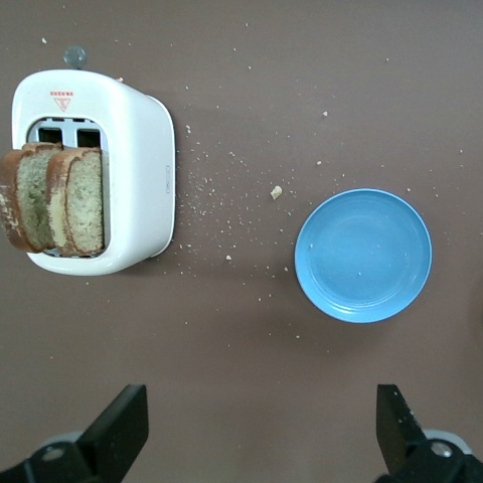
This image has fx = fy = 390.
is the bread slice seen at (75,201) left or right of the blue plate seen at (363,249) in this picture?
left
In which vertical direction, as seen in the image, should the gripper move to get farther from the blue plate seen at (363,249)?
down
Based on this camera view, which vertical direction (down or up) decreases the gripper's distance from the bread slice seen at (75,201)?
up
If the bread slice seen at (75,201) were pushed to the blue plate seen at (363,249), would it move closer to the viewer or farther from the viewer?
farther
